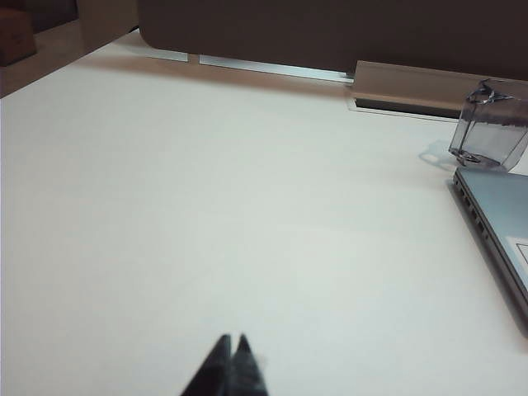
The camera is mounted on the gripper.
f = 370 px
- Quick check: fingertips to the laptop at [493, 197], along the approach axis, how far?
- Around 11.2 inches forward.
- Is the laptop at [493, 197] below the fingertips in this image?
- No.
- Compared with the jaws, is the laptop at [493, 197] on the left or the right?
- Right for the laptop at [493, 197].
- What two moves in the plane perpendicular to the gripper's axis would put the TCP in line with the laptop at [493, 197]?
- You'd move 9.4 inches right and 4.3 inches down.
